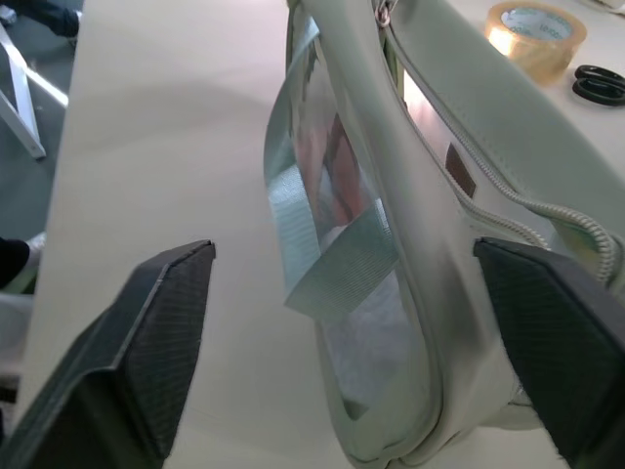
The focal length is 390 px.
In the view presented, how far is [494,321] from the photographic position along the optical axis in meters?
0.092

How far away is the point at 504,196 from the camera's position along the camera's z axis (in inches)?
4.68

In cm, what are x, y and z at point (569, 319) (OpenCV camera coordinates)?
(4.5, 1.5, 6.5)

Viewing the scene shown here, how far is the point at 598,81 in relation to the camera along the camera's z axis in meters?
0.410

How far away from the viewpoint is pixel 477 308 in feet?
0.304

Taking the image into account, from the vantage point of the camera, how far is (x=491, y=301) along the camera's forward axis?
89 millimetres

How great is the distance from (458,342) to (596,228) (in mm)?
48

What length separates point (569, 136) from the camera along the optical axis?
0.120m

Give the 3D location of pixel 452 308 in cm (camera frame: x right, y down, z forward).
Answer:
(3.4, 1.8, 9.2)

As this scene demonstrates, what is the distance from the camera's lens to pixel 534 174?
121 millimetres

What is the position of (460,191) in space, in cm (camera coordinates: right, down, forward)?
(4.6, -1.3, 11.7)

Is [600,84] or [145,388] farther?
[600,84]

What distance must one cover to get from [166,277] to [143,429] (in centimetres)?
2.5

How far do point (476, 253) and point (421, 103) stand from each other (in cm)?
8.1

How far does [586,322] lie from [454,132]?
0.300 feet

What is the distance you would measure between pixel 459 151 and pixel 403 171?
43 mm

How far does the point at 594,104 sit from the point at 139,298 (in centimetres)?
49.2

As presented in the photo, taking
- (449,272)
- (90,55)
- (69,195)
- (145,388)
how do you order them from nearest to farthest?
(145,388), (449,272), (69,195), (90,55)

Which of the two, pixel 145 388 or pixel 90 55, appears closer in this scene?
pixel 145 388

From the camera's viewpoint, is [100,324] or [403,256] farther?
[403,256]

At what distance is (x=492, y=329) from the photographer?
3.60 inches

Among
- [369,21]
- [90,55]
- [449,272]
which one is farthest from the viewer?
[90,55]

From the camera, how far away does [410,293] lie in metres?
0.094
